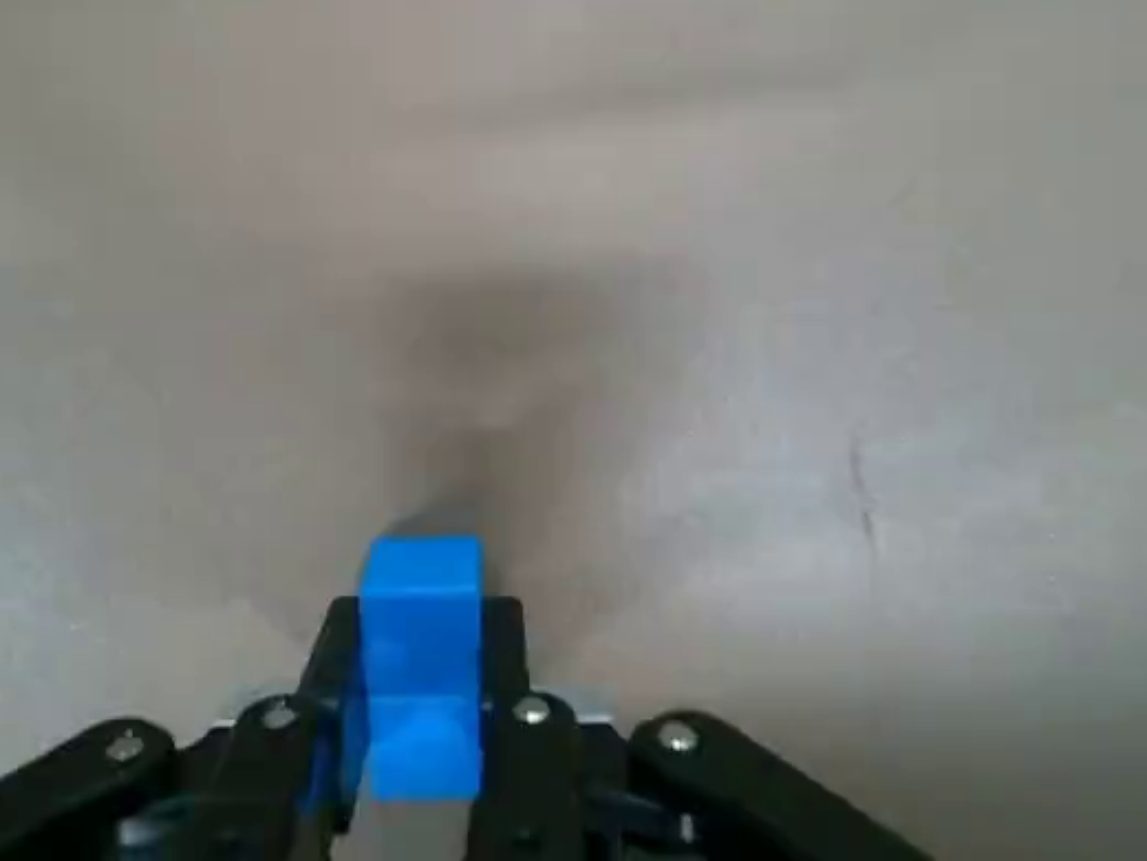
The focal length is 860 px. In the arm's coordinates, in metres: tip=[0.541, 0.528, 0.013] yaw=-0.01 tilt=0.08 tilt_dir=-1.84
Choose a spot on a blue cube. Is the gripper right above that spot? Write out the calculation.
Blue cube: pixel (422, 650)
Where the gripper would land: (432, 634)
Offset right in the picture ≈ 0.000 m
Offset up in the picture ≈ 0.009 m
Picture right, in the arm's axes = (cos(yaw), sin(yaw)) = (cos(-0.01), sin(-0.01)) = (1.000, -0.010)
Picture up, in the arm's axes = (-sin(yaw), cos(yaw)) = (0.010, 1.000)
Move = offset right × picture right + offset up × picture up = 0.000 × (1.000, -0.010) + 0.009 × (0.010, 1.000) = (0.000, 0.009) m
New position = tip + move = (0.541, 0.528) + (0.000, 0.009) = (0.541, 0.537) m
Length of the move = √(0.000² + 0.009²) = 0.009 m
Lined up (within 0.02 m)? 0.009 < 0.02, so yes
